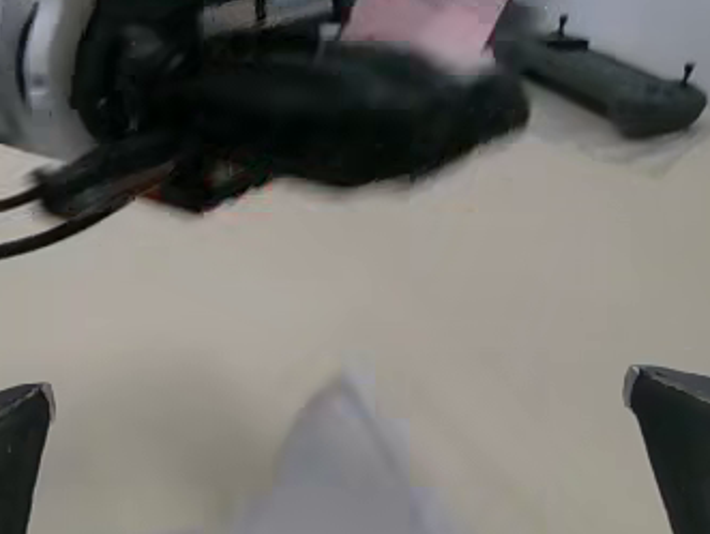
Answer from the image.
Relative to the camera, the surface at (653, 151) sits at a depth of 75.5 cm.
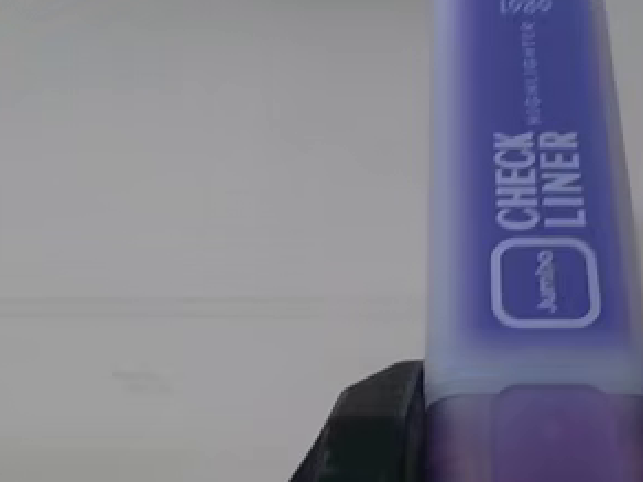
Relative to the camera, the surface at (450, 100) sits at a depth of 11.4 cm.
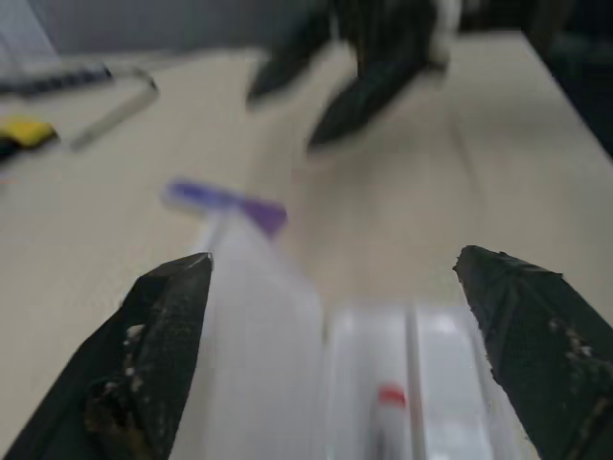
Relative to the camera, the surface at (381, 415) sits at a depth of 18.7 cm.
